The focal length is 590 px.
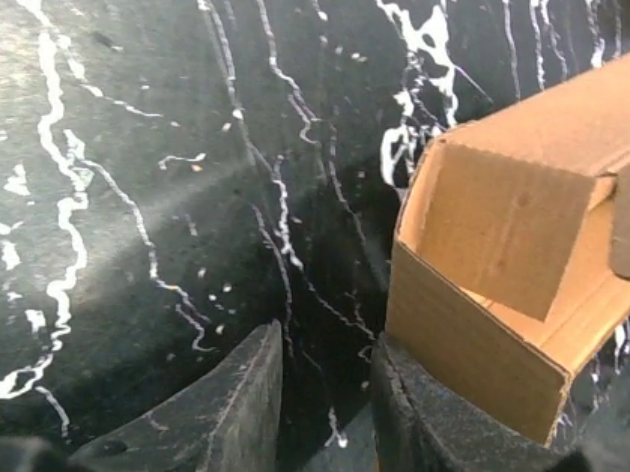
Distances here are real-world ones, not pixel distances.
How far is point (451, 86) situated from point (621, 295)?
0.387 feet

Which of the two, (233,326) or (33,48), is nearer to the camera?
(33,48)

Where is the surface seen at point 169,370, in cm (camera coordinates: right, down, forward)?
(-3.7, 3.5, 15.1)

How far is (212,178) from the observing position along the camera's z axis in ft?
0.523

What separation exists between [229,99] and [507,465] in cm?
12.4

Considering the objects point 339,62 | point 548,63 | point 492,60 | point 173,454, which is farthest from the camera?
point 548,63

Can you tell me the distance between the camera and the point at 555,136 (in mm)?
157

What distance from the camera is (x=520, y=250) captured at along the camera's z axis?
0.475 ft

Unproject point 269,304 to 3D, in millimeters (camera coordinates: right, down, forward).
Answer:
(-13, 20, 174)

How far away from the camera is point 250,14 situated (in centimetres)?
16.8

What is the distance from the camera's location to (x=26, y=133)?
127 millimetres

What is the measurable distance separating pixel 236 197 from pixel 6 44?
0.214 feet

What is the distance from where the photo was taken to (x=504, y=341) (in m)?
0.131

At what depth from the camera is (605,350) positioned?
0.361 meters

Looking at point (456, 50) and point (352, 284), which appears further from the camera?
point (456, 50)

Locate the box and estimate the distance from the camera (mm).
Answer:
(522, 253), 144 mm

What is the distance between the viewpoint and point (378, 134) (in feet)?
0.676

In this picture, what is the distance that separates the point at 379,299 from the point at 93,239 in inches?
4.12
